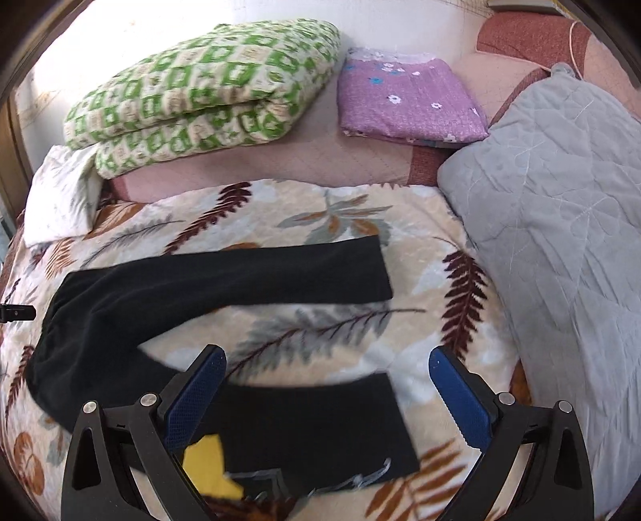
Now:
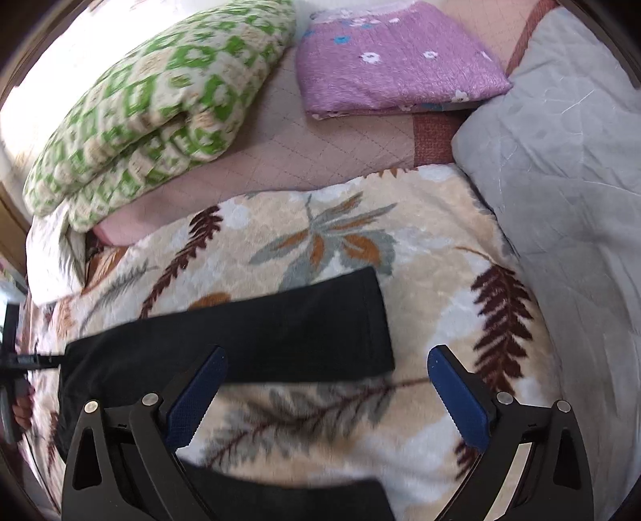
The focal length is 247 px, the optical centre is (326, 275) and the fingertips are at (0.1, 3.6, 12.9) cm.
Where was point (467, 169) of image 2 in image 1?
[446, 190]
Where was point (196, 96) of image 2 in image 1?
[284, 92]
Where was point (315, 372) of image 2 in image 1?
[333, 297]
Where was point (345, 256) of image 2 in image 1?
[355, 231]
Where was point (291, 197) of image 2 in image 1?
[313, 188]
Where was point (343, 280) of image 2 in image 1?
[357, 242]
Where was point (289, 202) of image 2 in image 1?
[312, 190]
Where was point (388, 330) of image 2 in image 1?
[387, 276]
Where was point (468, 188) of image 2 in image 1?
[445, 203]
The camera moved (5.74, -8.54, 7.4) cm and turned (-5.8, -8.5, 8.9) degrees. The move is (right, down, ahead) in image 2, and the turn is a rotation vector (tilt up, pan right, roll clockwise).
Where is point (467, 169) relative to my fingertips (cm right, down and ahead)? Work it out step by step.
Match in image 1: (446, 190)
Lens distortion: noticeable, but triangulation still works here
With the camera's turn undone = (446, 190) rotated by (5.8, 8.5, -8.9) degrees = (483, 128)
Shift in y = 128 - 169 = -41 px
Pixels from centre = 128 - 275 = -147 px
Depth = (focal length * move down - pixels from centre * move ahead) / shift = (247 * (-8.54) - (-147) * 7.4) / (-41) = (-2109.38 - (-1087.8)) / (-41) = -1021.58 / (-41) = 24.9 cm
Right of the camera ~ 17.4 cm
Down from the camera ~ -13.2 cm
From the fingertips = (right, down, depth) - fingertips = (17.4, -13.2, 24.9) - (0.1, 3.6, 12.9) = (17.3, -16.8, 12.0) cm
Between the fingers? no
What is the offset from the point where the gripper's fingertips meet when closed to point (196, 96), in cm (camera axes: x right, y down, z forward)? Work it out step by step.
Match in image 1: (284, 92)
Lens distortion: too large to triangulate
Depth ~ 14.7 cm
Right of the camera ~ -11.1 cm
Down from the camera ~ -15.3 cm
From the fingertips = (right, down, depth) - fingertips = (-11.1, -15.3, 14.7) - (0.1, 3.6, 12.9) = (-11.2, -18.9, 1.8) cm
Between the fingers? no
